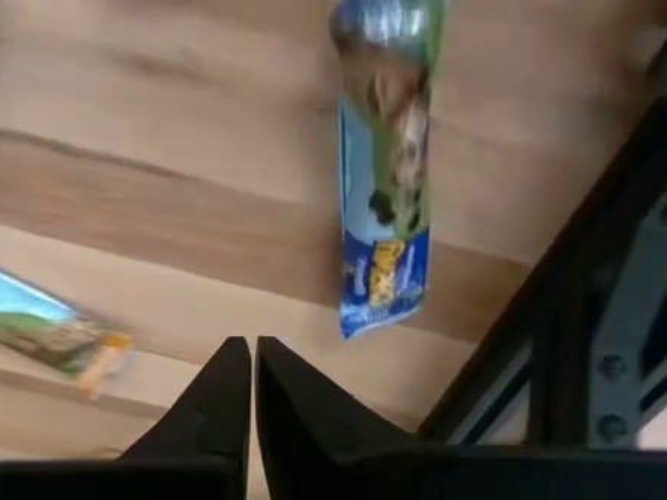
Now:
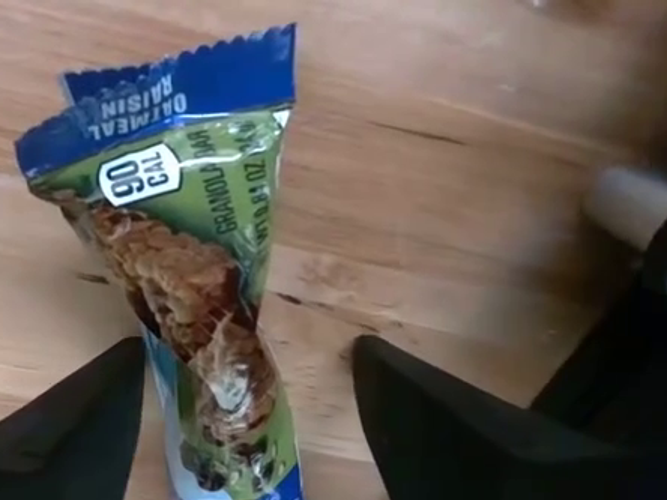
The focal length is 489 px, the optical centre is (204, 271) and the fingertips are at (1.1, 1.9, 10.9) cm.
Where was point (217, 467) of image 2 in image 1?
[392, 206]
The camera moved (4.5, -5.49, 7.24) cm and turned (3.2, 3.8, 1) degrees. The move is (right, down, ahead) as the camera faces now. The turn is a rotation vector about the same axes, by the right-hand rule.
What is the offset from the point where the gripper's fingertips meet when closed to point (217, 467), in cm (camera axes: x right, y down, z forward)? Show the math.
Match in image 1: (392, 206)
Lens distortion: small
With the camera's turn undone = (392, 206) rotated by (-3.2, -3.8, -1) degrees = (354, 232)
Parallax in y = 232 - 467 = -235 px
Pixels from centre = 232 - 271 = -39 px
Depth = (focal length · move down - pixels from centre · move ahead) / parallax = (489 · (-5.49) - (-39) · 7.24) / (-235) = (-2684.61 - (-282.36)) / (-235) = -2402.25 / (-235) = 10.2 cm
Right of the camera = (x - centre x) · depth / focal length = (217 - 204) · 10.2 / 489 = 0.3 cm
Down from the camera = (y - centre y) · depth / focal length = (467 - 271) · 10.2 / 489 = 4.1 cm
Offset = (right, down, depth) - fingertips = (0.3, 4.1, 10.2) - (1.1, 1.9, 10.9) = (-0.8, 2.2, -0.7) cm
Would the fingertips close on that exact spot? no
